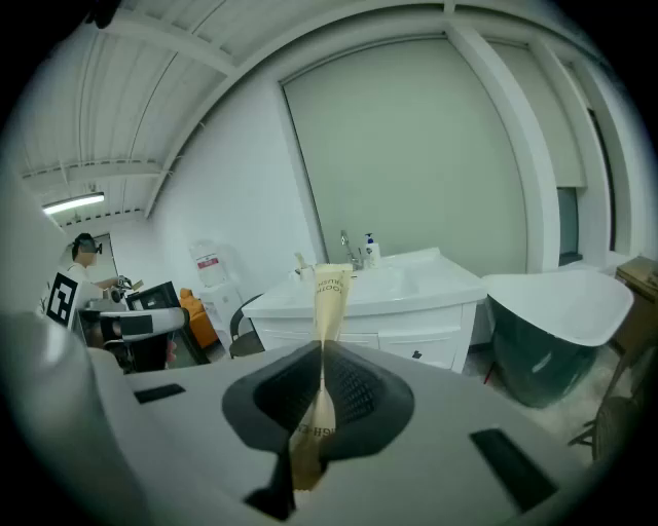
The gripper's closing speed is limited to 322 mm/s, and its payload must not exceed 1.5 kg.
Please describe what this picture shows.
A gripper holds a slender beige packet in a white room containing a sink cabinet, a bathtub and a person wearing a dark cap in the background.

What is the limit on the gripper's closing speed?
322 mm/s

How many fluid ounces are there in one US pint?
16 fluid ounces

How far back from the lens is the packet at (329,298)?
approximately 11.3 centimetres

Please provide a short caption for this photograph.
Gripper holding a packet near a sink

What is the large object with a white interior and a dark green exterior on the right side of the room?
It is a freestanding bathtub.

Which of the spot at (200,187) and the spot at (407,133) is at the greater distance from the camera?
the spot at (200,187)

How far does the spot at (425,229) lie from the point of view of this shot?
approximately 89.2 centimetres

